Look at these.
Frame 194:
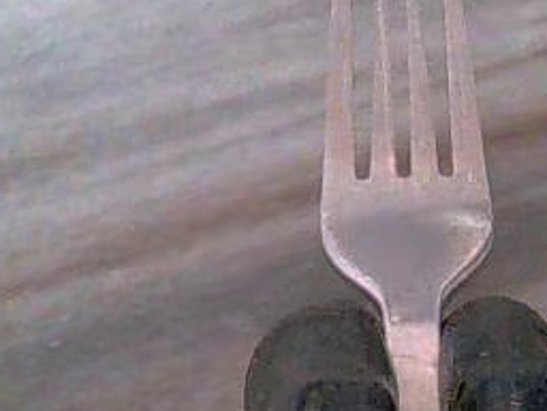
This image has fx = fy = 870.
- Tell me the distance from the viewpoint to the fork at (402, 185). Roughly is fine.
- 14cm
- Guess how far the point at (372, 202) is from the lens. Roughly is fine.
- 13cm
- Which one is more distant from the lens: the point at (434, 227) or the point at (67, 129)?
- The point at (67, 129)
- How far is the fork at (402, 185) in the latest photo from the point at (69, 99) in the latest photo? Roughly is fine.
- 8cm
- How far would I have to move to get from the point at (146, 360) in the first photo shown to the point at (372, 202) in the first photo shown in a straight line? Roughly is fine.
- 4cm
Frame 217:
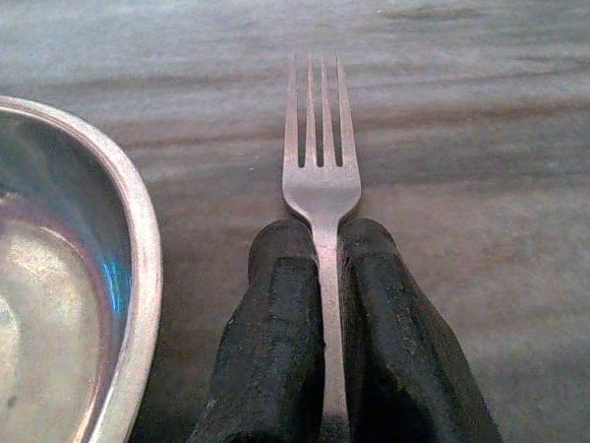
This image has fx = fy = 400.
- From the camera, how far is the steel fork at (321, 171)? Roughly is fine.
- 12cm
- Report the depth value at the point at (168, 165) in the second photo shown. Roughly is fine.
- 13cm
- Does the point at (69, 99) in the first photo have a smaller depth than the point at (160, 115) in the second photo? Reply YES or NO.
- NO
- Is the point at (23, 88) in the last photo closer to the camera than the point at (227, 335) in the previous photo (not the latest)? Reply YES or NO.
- NO
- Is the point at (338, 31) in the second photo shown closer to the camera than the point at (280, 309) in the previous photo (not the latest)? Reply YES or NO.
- NO
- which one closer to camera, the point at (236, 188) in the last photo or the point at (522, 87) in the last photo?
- The point at (236, 188) in the last photo
